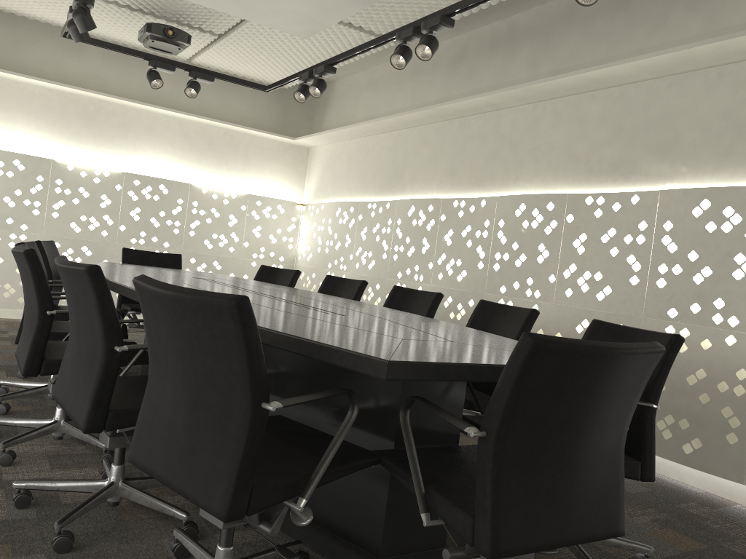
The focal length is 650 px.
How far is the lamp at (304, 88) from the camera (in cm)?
433.6
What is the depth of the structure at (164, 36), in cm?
480.3
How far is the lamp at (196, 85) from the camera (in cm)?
465.2
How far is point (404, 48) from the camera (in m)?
3.27
